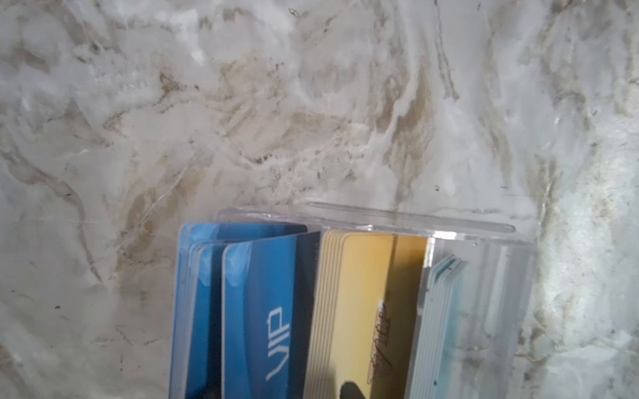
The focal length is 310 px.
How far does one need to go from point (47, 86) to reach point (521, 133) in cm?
23.6

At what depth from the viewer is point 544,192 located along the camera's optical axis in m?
0.149

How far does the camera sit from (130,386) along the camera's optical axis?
160mm

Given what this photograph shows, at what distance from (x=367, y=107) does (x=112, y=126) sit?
0.131m

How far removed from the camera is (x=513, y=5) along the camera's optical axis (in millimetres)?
149

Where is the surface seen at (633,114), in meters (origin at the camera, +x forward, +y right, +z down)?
(0.147, 0.125, -0.032)

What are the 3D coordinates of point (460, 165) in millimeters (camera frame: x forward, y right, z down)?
(150, 61, -13)

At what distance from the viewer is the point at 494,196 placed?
15.0 cm

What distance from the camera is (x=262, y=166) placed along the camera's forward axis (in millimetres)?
154

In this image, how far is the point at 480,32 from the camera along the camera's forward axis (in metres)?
0.149

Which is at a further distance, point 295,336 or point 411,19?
point 411,19

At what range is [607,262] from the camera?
0.488 feet

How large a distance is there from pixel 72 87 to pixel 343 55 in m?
0.143

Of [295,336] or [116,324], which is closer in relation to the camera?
[295,336]

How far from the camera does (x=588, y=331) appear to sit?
150mm

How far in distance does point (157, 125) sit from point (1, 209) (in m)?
0.109

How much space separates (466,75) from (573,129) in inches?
1.89

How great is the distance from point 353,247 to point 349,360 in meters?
0.036

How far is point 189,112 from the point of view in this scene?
0.510ft

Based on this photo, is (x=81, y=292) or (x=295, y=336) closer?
(x=295, y=336)

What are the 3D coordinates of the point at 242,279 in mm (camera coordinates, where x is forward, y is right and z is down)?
(82, -21, 21)
